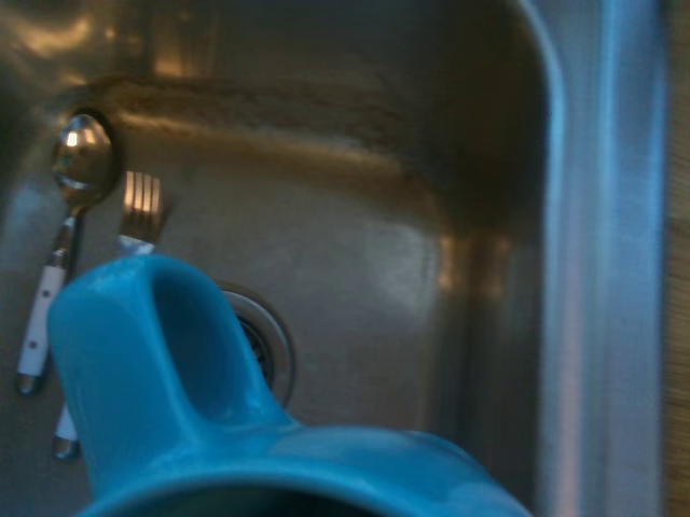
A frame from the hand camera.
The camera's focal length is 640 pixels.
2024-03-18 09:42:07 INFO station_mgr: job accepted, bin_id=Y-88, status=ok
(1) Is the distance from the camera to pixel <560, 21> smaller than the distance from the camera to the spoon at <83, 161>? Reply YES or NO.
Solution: YES
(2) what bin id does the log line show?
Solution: the bin id in the log is Y-88.
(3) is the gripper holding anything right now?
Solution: no gripper fingers are in view, so it's not clear if it's holding the mug up close.
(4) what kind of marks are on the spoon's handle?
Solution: small round dots
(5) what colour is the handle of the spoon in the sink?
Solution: the spoon's handle is white.
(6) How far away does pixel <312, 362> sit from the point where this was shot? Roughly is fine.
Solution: 16 inches
